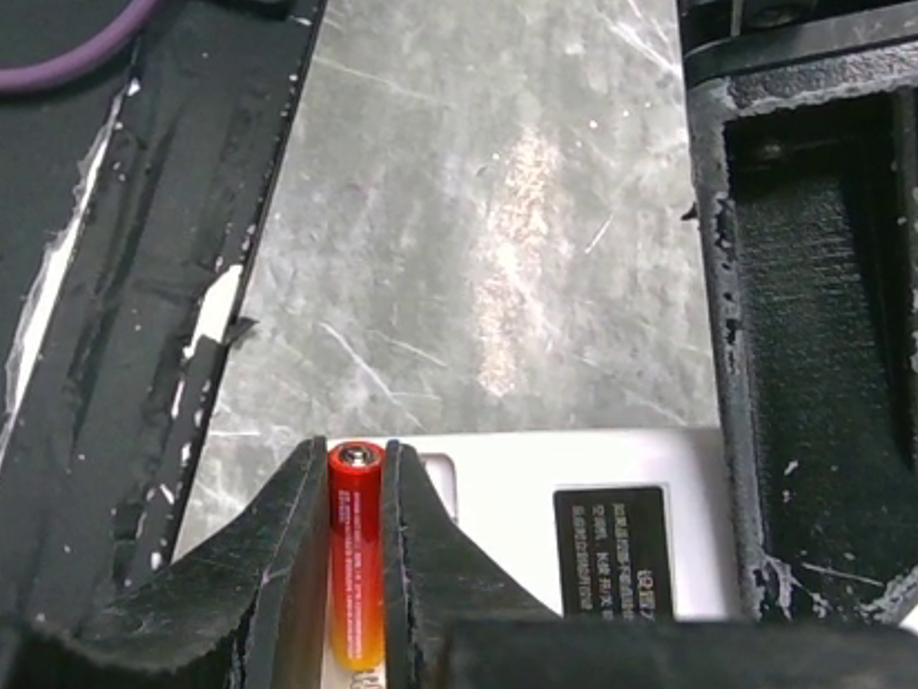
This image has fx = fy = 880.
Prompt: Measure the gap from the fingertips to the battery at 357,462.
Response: Approx. 0.6cm.

